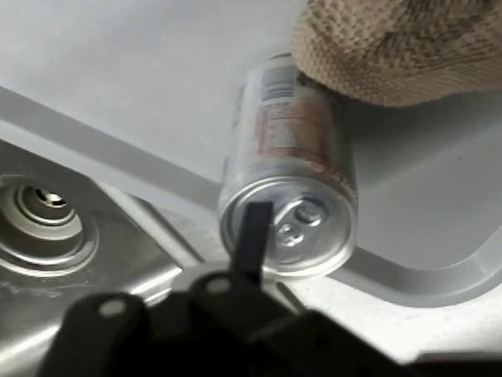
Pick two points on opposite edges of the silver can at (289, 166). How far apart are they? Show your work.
Real size ≈ 5.2 cm
Edge pixels: (226, 161), (354, 173)
Size in the image = √((354 - 226)² + (173 - 161)²) = 129 px
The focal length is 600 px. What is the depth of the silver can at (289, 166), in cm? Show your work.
Distance = focal length × real size / size in the image = 600 × 5.2 / 129 = 24.2 cm
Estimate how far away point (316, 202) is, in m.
0.225
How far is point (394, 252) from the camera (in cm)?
38.2
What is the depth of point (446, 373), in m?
0.092
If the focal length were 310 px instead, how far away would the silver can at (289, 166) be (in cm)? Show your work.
Distance = focal length × real size / size in the image = 310 × 5.2 / 129 = 12.5 cm
